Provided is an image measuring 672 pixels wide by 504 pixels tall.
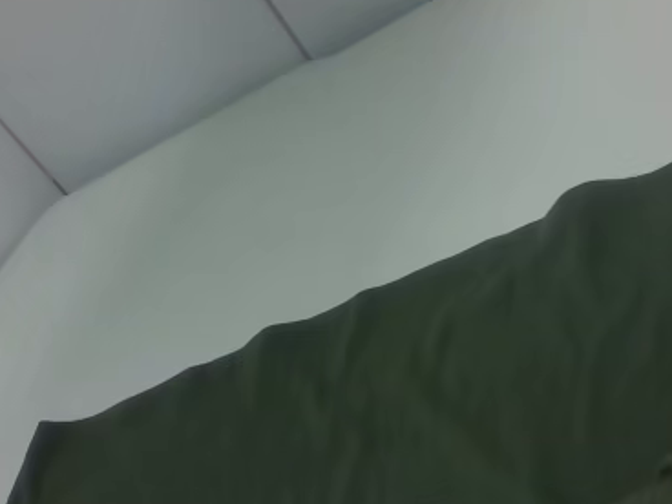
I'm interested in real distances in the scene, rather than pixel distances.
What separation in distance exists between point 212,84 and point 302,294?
464 mm

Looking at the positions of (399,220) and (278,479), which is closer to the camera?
(278,479)

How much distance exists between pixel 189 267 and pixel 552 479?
18.38 inches

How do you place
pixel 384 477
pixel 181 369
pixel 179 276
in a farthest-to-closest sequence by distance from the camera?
pixel 179 276 → pixel 181 369 → pixel 384 477

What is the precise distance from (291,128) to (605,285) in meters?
0.484

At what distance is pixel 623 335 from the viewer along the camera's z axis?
1.528ft

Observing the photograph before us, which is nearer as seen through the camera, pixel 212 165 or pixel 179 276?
pixel 179 276

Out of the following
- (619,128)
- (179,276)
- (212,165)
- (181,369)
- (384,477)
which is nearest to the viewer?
(384,477)

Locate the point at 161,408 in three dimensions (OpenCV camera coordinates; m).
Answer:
(-0.108, 0.097, 0.679)

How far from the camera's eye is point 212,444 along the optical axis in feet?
1.987

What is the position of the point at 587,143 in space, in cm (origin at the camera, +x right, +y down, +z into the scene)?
(13.6, -5.8, 61.3)

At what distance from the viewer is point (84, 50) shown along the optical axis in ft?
3.652

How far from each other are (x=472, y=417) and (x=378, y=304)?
0.468ft

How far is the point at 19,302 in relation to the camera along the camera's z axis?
3.422 ft

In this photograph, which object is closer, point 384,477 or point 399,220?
point 384,477

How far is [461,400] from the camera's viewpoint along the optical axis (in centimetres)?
49.9

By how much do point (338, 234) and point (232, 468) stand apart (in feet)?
0.663

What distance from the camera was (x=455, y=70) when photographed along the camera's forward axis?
2.660 feet

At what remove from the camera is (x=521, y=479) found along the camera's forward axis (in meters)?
0.433

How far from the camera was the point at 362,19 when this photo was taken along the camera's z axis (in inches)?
39.41

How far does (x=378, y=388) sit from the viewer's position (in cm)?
54.8

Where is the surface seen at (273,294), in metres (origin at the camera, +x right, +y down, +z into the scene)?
(-0.041, 0.028, 0.710)

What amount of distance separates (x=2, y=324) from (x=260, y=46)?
35.4cm
